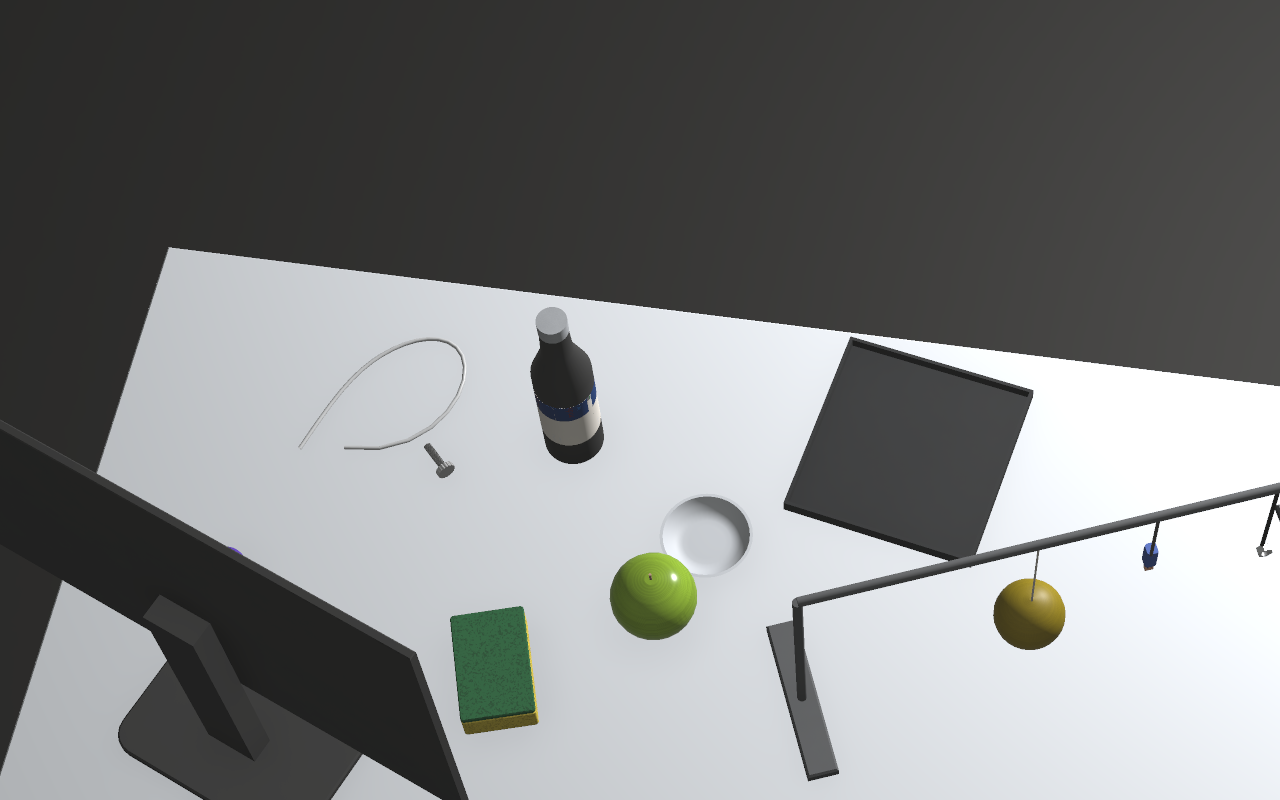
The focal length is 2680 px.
Query: Please report the distance between the lens and the bowl @ (707, 534). Roughly is fine.
Result: 264 cm.
Query: Looking at this photo, what's the depth of the tray @ (909, 450)? Roughly is fine.
Result: 267 cm.
Query: In the actual world, the bolt @ (442, 465) is how far from the tray @ (909, 450)? Roughly is fine.
Result: 47 cm.
Query: Can you tell how far pixel (271, 677) is from the camera? Roughly is fine.
Result: 236 cm.
Query: If I'm looking through this camera, how far away is the sponge @ (494, 670)? Roughly is fine.
Result: 255 cm.
Query: How far is the bowl @ (707, 534) away from pixel (787, 681)? Roughly is fine.
Result: 18 cm.
